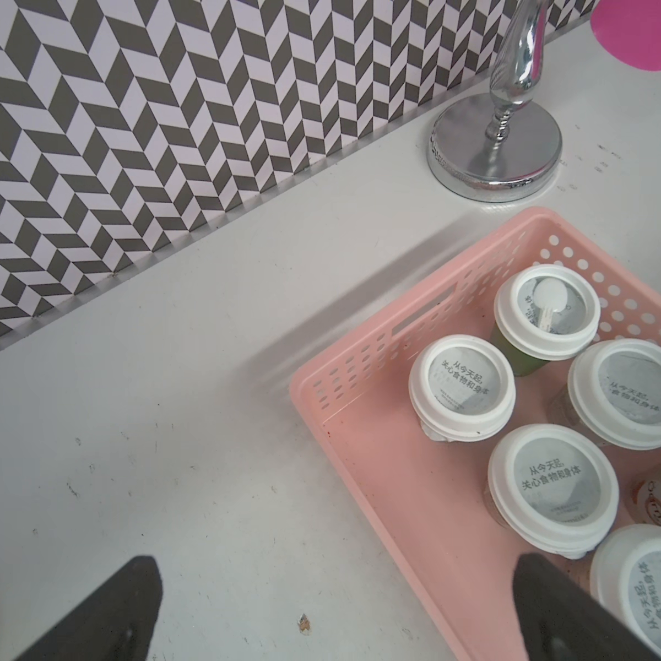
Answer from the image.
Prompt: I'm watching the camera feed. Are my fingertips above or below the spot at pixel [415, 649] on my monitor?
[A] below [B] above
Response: B

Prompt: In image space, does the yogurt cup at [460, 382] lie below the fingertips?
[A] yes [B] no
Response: B

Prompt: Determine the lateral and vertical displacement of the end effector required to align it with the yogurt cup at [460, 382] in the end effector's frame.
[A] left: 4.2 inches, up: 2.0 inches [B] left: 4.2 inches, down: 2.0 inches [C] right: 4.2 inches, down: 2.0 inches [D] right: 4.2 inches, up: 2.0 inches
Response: C

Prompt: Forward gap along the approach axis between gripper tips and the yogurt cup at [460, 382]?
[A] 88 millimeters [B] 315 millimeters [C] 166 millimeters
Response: C

